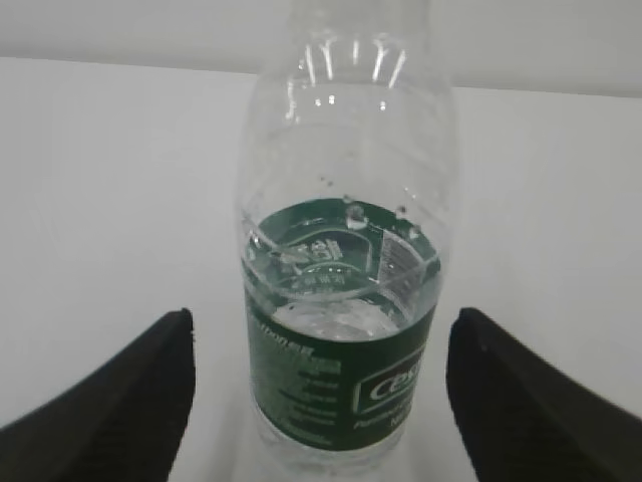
Question: Tell me how far it is between the spot at pixel (578,26) and the bottle seen at (341,331). Round it.
Answer: 39 cm.

Question: Depth of the spot at pixel (384,319) from the viewer? Round it.
Answer: 13 cm.

